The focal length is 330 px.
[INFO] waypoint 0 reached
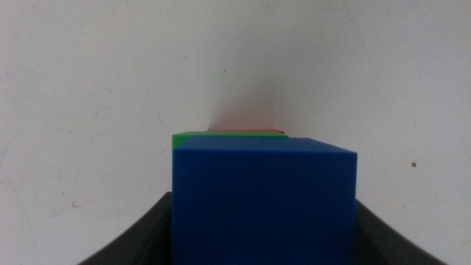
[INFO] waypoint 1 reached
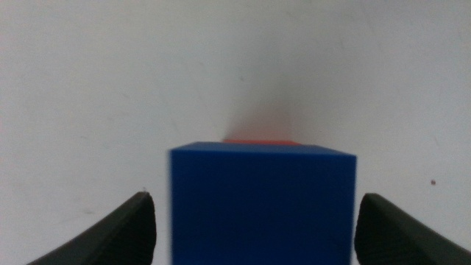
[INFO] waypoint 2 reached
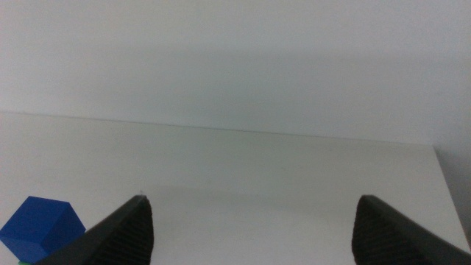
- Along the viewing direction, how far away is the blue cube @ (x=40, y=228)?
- 32.4 centimeters
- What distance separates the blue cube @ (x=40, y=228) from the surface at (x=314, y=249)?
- 33.5 centimeters
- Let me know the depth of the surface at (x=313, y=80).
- 56.5 centimeters
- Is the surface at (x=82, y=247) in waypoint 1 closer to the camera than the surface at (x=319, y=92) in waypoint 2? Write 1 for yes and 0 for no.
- 1
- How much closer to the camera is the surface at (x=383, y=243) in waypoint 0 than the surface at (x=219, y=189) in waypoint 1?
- 3.4 centimeters
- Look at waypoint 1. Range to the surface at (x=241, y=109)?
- 22.7 centimeters
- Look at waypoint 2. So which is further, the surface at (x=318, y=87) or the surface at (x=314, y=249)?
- the surface at (x=318, y=87)
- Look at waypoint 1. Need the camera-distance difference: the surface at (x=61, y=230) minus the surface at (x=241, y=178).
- 10.7 centimeters
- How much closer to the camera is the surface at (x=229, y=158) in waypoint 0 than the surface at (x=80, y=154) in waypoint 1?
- 12.7 centimeters
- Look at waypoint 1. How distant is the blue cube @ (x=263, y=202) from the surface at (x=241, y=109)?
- 11.8 centimeters
